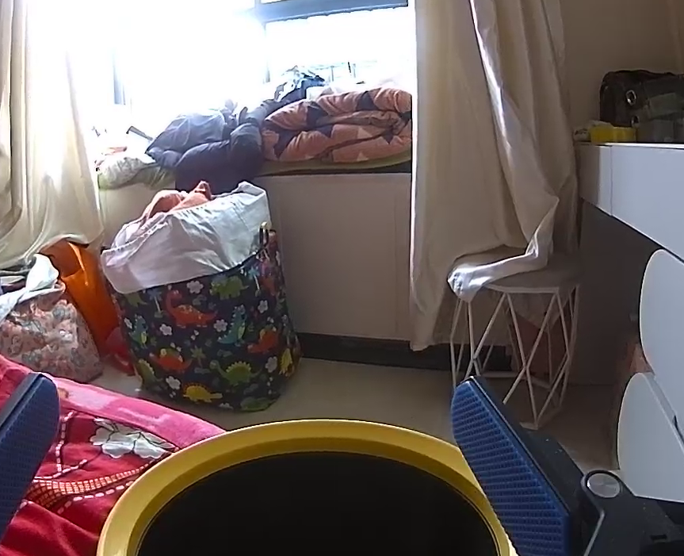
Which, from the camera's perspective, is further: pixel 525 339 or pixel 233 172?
pixel 233 172

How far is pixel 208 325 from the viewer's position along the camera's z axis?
1.256 m

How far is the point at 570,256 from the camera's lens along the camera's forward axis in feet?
3.898

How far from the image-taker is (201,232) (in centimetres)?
122.2

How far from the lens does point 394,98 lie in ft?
4.682

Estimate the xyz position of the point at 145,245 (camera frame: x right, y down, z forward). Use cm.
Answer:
(-51.3, -8.3, 120.0)

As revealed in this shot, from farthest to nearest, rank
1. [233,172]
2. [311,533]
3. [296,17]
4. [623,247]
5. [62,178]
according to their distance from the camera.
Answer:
1. [296,17]
2. [62,178]
3. [233,172]
4. [623,247]
5. [311,533]

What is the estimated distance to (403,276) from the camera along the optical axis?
60.25 inches

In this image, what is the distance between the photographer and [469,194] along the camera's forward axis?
4.220 feet

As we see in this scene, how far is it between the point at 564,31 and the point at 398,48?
0.979m

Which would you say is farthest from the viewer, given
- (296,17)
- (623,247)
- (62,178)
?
(296,17)

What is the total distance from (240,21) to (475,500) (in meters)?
2.419

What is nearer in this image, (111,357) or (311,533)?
(311,533)

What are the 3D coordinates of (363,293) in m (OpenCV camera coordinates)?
(0.070, 0.052, 1.588)

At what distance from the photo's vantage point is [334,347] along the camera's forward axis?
1666 millimetres

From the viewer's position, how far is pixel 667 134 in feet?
3.165

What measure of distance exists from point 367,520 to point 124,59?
8.775 feet

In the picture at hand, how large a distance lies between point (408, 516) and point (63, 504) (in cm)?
26.9

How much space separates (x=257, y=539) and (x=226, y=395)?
3.306 feet

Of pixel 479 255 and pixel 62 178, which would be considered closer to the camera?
pixel 479 255

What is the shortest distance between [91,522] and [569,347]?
3.865 ft

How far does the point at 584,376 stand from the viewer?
135.0 centimetres

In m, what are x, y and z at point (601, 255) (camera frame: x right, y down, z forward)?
(0.758, -0.051, 1.268)
